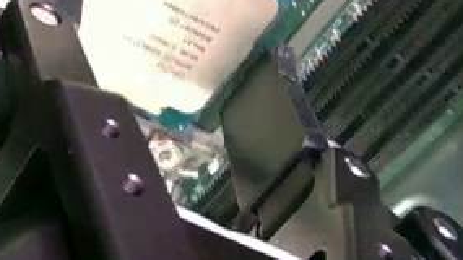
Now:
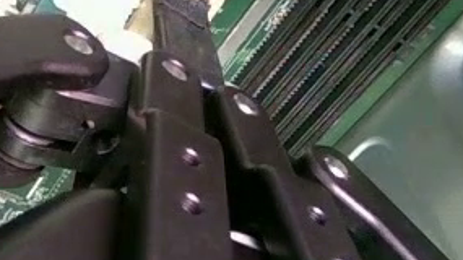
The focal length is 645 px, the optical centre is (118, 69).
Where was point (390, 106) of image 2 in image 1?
[438, 160]
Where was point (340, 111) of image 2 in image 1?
[379, 165]
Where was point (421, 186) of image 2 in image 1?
out of view
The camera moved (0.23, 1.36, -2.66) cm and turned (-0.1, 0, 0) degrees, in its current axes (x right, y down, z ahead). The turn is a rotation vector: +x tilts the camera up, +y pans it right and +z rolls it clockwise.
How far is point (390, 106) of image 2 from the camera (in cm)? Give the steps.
Match in image 1: (438, 160)
Lens distortion: small
Without the rotation = (438, 160) rotated by (0.1, 0, 0) degrees = (438, 159)
Parallax in y = 159 − 106 = 53 px
Pixels from centre = 159 − 69 = 90 px
Depth = (focal length × move down − pixels from centre × move ahead) ÷ parallax = (645 × 1.36 − 90 × (-2.66)) ÷ 53 = (877.2 − (-239.4)) ÷ 53 = 1116.6 ÷ 53 = 21.1 cm
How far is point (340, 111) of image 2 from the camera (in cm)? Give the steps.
Match in image 1: (379, 165)
Lens distortion: small
Without the rotation = (379, 165) rotated by (0.1, 0, 0) degrees = (379, 164)
Parallax in y = 164 − 111 = 53 px
Pixels from centre = 164 − 69 = 95 px
Depth = (focal length × move down − pixels from centre × move ahead) ÷ parallax = (645 × 1.36 − 95 × (-2.66)) ÷ 53 = (877.2 − (-252.7)) ÷ 53 = 1129.9 ÷ 53 = 21.3 cm
